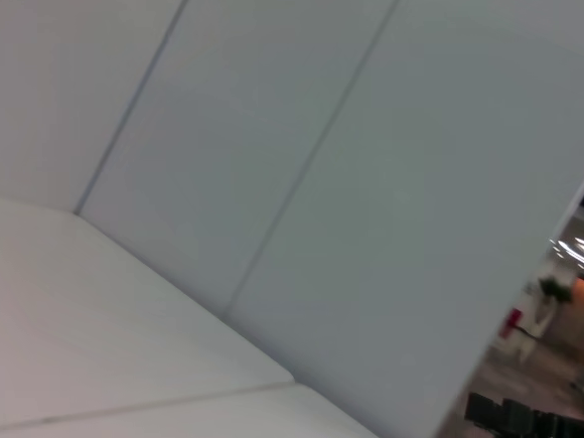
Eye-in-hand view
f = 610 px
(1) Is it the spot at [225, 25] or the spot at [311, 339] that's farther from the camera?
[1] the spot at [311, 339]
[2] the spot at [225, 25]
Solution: 2
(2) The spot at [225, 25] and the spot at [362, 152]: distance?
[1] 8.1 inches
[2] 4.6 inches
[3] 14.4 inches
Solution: 3
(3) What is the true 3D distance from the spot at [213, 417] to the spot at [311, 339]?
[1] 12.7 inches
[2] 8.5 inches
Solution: 1
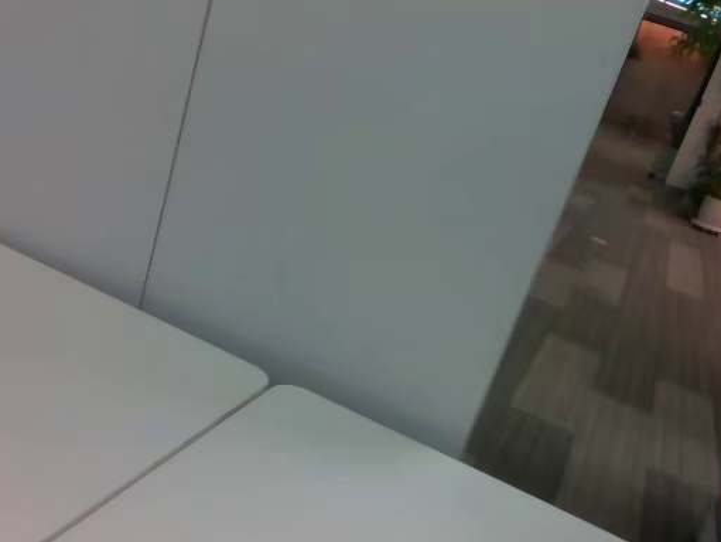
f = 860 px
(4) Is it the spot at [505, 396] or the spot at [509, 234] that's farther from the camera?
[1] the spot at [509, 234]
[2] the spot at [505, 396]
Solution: 2
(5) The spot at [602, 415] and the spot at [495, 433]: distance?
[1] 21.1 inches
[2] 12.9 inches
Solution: 1
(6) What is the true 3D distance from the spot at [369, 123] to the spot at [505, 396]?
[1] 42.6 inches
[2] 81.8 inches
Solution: 2
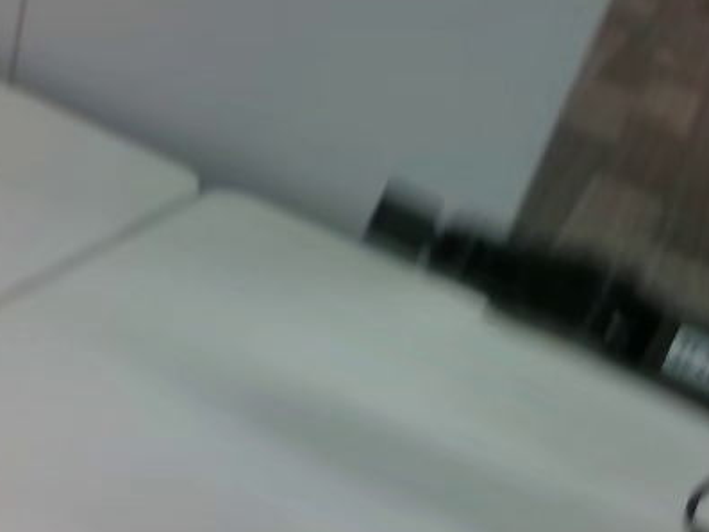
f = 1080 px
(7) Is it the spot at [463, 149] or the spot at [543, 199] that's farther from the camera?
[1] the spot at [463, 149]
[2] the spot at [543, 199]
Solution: 2
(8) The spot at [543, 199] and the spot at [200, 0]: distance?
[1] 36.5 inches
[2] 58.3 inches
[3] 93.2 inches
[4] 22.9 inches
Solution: 3
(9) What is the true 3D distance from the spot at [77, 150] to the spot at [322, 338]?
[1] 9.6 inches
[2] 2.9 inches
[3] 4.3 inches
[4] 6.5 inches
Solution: 1
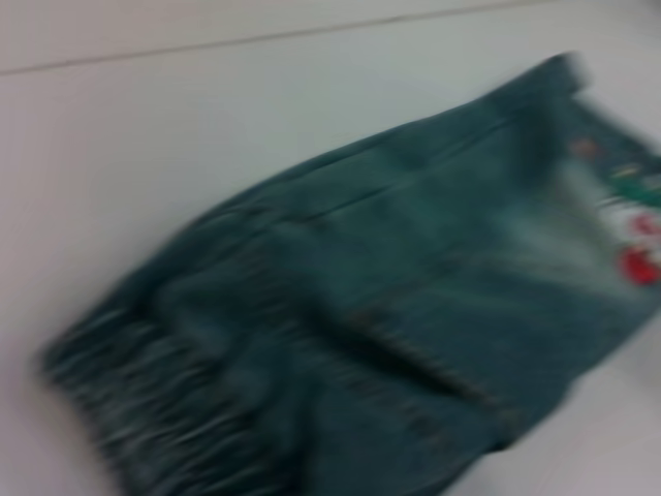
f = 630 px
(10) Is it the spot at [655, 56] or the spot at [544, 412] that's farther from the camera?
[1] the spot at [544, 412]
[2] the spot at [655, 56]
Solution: 2
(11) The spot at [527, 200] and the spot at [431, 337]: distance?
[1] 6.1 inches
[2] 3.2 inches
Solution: 1
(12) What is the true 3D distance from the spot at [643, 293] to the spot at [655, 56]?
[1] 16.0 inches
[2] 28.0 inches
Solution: 1
